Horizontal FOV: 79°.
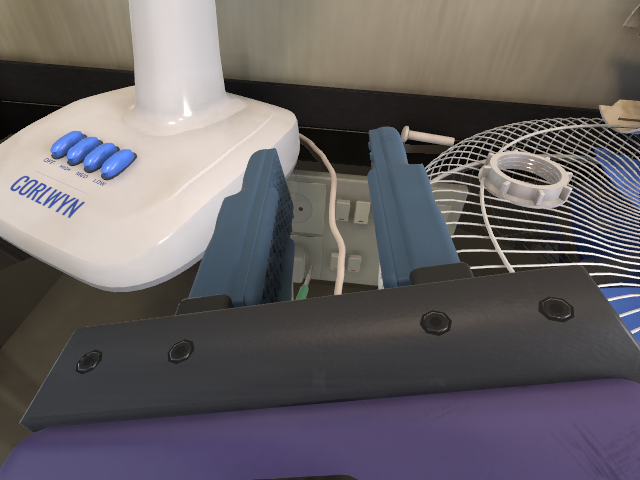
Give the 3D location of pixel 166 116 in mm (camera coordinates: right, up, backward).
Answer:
(-123, 99, -310)

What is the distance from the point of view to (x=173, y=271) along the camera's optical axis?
26.0 centimetres

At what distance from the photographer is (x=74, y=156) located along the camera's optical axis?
11.08 inches

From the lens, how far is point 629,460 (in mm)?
42

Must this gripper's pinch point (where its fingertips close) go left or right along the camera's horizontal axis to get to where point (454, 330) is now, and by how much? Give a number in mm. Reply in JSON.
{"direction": "right", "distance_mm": 17}

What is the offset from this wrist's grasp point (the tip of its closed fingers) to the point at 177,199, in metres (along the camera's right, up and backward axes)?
(-0.099, 0.000, -0.108)

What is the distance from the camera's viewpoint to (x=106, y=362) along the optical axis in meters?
0.069

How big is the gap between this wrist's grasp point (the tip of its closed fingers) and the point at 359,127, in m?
0.323

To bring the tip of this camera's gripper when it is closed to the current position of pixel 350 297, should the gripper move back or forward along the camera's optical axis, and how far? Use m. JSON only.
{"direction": "back", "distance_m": 0.083}

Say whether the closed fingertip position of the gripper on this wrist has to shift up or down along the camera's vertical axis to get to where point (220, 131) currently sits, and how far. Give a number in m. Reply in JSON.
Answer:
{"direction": "up", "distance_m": 0.061}

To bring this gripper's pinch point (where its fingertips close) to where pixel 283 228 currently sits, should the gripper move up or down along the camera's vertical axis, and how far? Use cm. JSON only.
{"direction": "down", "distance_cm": 2.3}

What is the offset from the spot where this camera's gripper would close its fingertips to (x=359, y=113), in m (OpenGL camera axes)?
(0.042, 0.118, -0.292)

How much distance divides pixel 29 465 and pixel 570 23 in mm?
490

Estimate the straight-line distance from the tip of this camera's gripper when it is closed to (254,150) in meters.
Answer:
0.166

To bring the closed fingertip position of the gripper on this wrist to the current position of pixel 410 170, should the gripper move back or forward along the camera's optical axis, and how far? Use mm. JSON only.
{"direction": "back", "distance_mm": 39}

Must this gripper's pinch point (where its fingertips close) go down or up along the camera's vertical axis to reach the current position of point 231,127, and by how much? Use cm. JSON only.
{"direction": "up", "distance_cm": 6.6}

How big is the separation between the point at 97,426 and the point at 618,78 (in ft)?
1.714

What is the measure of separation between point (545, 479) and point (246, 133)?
307 millimetres

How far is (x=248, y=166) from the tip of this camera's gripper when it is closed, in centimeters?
3.2

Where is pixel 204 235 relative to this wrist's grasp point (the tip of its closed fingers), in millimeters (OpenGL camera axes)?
(-84, -24, -118)
